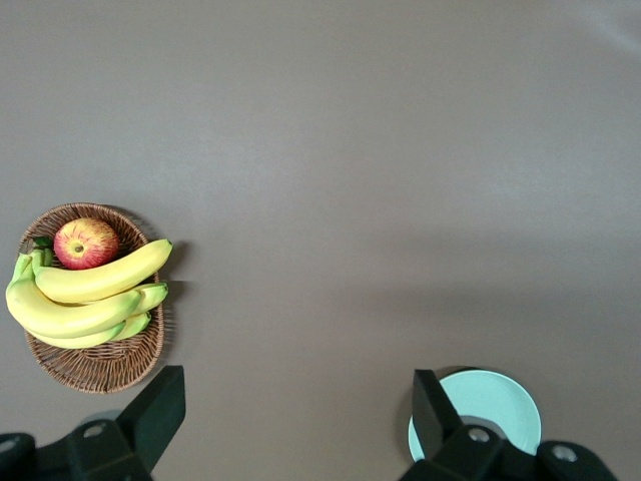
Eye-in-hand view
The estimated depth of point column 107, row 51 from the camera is 0.544 meters.
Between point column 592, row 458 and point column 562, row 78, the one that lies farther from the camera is point column 562, row 78.
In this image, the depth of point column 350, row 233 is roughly 0.570 meters.
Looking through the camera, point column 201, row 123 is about 0.554 meters away.
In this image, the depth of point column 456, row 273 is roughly 0.575 meters.
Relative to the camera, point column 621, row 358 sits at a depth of 0.587 meters.
